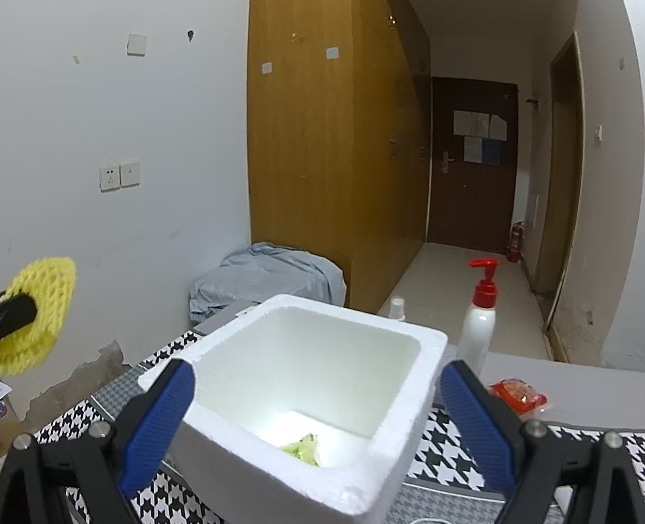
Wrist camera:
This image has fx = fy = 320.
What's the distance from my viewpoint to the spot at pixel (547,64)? Looking through the camera, the spot at pixel (547,64) is about 1.89 m away.
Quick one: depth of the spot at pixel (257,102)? Measured from the camera, the spot at pixel (257,102) is 1.48 m away.
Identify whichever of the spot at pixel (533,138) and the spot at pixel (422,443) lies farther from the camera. Between the spot at pixel (533,138) and the spot at pixel (422,443), the object deeper in the scene is the spot at pixel (533,138).
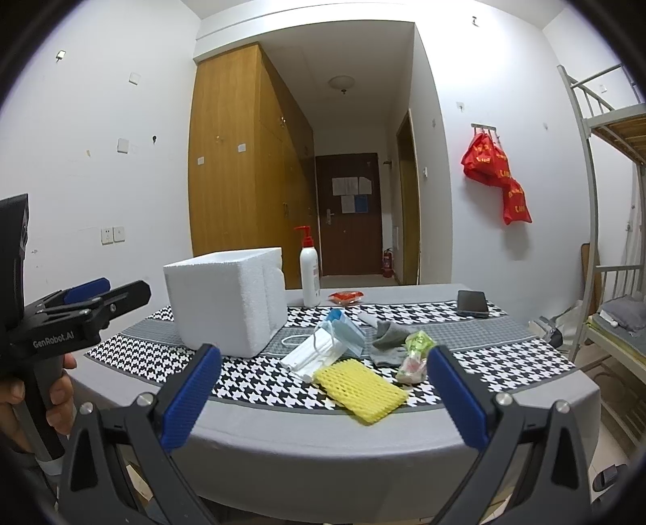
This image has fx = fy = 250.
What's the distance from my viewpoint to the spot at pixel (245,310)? Looking through the camera, the spot at pixel (245,310) is about 0.36 m away.
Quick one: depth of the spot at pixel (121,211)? Measured from the camera, the spot at pixel (121,211) is 1.03 m away.
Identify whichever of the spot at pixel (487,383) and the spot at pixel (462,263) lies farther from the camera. Between the spot at pixel (487,383) and the spot at pixel (462,263), the object deeper in the scene is the spot at pixel (462,263).
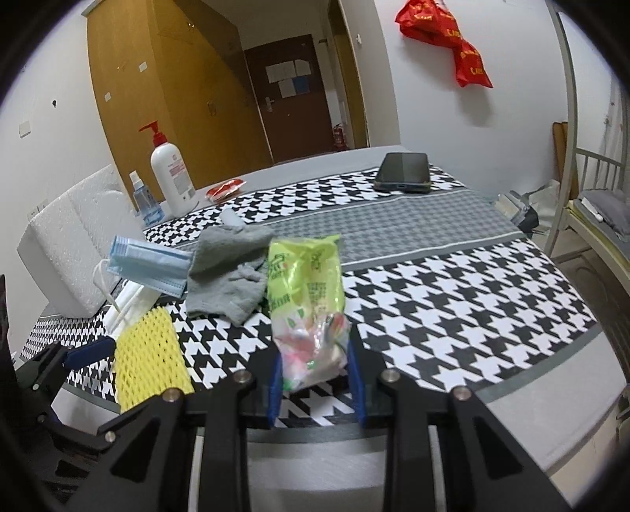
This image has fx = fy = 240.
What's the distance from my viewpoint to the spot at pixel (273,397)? Looking through the camera, the spot at pixel (273,397) is about 0.07 m away.
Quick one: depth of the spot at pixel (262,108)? Measured from the camera, the spot at pixel (262,108) is 3.11 m away.
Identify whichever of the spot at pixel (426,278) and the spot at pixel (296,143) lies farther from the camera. Between the spot at pixel (426,278) and the spot at pixel (296,143), the object deeper in the scene is the spot at pixel (296,143).
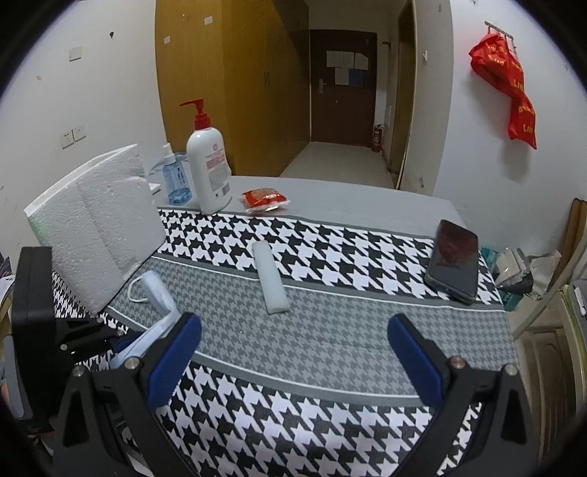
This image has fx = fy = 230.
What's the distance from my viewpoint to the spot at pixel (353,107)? Looking through the camera, the spot at pixel (353,107) is about 2.99 m away.
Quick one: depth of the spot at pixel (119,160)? Measured from the camera, the spot at pixel (119,160) is 0.20 m away.
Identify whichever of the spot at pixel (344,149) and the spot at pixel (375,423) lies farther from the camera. Between the spot at pixel (344,149) and the spot at pixel (375,423), the object deeper in the scene is the spot at pixel (344,149).
